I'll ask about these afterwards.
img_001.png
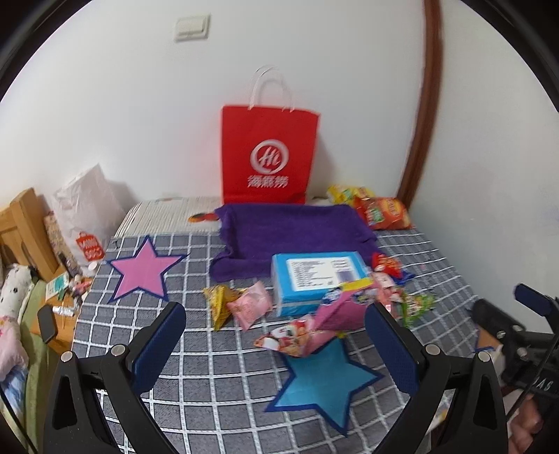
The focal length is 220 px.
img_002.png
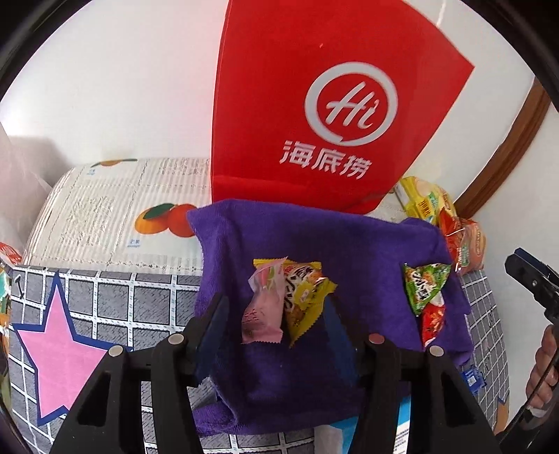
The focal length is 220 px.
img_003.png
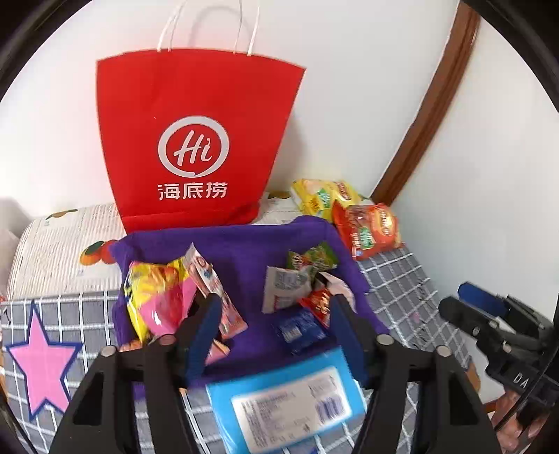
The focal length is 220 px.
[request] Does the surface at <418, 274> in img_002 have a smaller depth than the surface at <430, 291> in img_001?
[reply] Yes.
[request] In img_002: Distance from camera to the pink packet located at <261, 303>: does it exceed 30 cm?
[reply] No.
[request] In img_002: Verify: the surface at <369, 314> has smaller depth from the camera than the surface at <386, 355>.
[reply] No.
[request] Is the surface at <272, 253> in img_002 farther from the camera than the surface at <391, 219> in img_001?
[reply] No.
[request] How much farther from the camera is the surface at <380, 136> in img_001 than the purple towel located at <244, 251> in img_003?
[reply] 28.6 cm.
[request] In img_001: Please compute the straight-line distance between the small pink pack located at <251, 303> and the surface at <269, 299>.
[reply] 3.4 cm.
